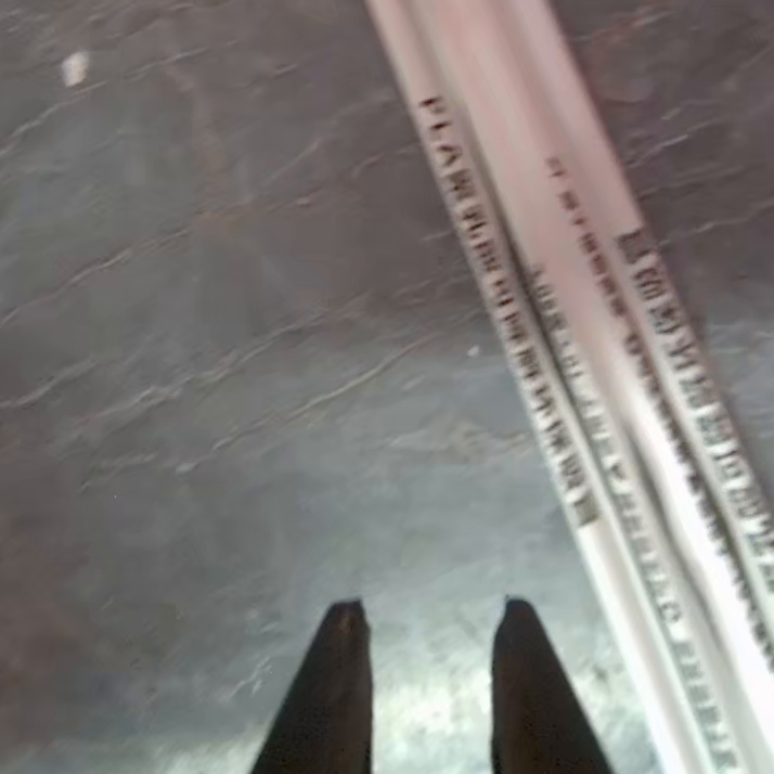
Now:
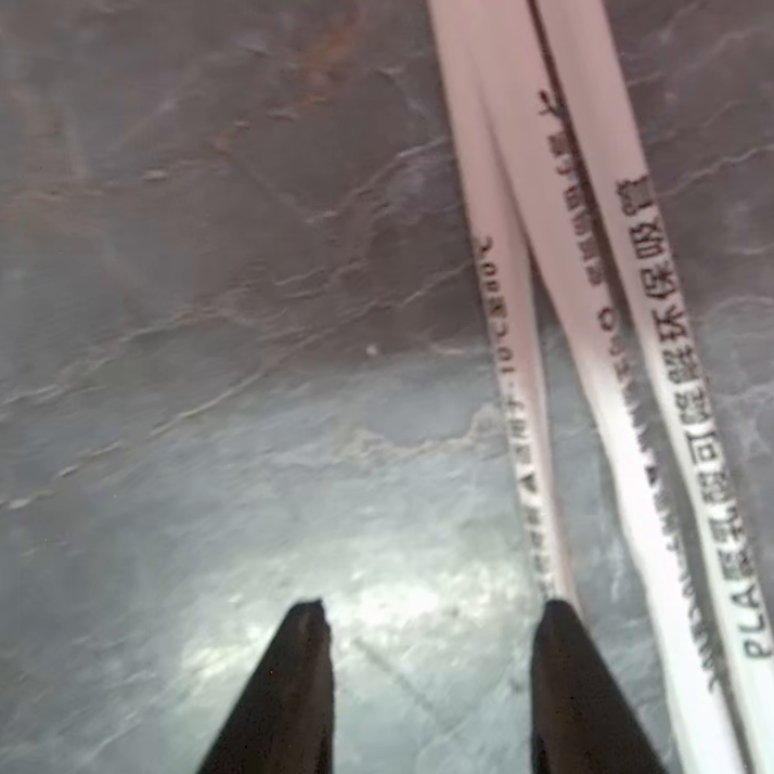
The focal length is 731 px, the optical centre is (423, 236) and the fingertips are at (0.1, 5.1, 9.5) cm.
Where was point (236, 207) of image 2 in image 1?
[365, 228]
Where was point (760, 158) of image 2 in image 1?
out of view
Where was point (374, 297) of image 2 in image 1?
[475, 306]
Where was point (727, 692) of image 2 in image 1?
out of view
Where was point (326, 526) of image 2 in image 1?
[432, 505]
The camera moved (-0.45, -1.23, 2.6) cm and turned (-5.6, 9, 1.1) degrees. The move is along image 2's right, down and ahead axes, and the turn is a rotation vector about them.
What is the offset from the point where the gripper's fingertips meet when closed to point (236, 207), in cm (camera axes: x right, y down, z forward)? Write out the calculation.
Same point in image 1: (365, 228)
Lens distortion: small
Corrected for the turn = (365, 228) rotated by (5.6, -9, -1.1) degrees = (245, 157)
Disparity in y = 157 - 207 = -50 px
Pixels from centre = 157 - 236 = -79 px
Depth = (focal length * move down - pixels from centre * move ahead) / disparity = (731 * (-1.23) - (-79) * 2.6) / (-50) = (-899.13 - (-205.4)) / (-50) = -693.73 / (-50) = 13.9 cm
Right of the camera = (x - centre x) * depth / focal length = (236 - 423) * 13.9 / 731 = -3.6 cm
Down from the camera = (y - centre y) * depth / focal length = (207 - 236) * 13.9 / 731 = -0.6 cm
Offset = (right, down, depth) - fingertips = (-3.6, -0.6, 13.9) - (0.1, 5.1, 9.5) = (-3.7, -5.7, 4.4) cm
Between the fingers? no
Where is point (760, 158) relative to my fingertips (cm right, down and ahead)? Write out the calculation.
Same point in image 1: out of view, so can't triangulate
Depth by eye ≈ 13.6 cm
Right of the camera ≈ 6.3 cm
Down from the camera ≈ -1.3 cm
Offset = (right, down, depth) - fingertips = (6.3, -1.3, 13.6) - (0.1, 5.1, 9.5) = (6.2, -6.4, 4.1) cm
Between the fingers? no
